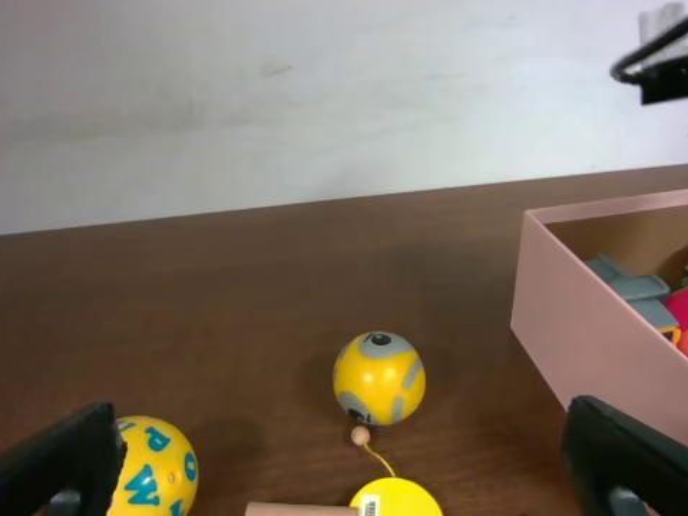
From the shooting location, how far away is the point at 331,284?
45.0cm

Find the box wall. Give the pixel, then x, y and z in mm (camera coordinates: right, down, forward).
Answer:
(604, 330), at (140, 39, 247)

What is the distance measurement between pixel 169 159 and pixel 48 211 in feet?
0.60

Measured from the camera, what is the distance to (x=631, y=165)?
62.3 cm

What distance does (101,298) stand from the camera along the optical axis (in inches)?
18.34

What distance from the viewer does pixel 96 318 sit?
1.432 feet

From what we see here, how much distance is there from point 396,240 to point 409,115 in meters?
0.17

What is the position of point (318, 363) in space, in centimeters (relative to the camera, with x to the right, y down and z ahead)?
(-1.9, 8.0, 35.6)

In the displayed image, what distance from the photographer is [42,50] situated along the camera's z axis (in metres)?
0.52

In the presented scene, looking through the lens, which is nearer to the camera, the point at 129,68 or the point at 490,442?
the point at 490,442

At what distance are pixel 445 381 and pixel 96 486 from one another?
272mm

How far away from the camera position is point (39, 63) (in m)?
0.53

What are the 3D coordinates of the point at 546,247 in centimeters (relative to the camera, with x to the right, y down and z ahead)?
(13.0, -0.7, 29.6)

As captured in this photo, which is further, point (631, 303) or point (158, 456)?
point (631, 303)

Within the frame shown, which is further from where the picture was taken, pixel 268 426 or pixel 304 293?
pixel 304 293

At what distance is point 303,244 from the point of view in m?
0.53

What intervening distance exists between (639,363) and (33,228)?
69.7 centimetres

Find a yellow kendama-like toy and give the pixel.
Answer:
(396, 503)

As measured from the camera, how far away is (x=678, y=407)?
0.20 m
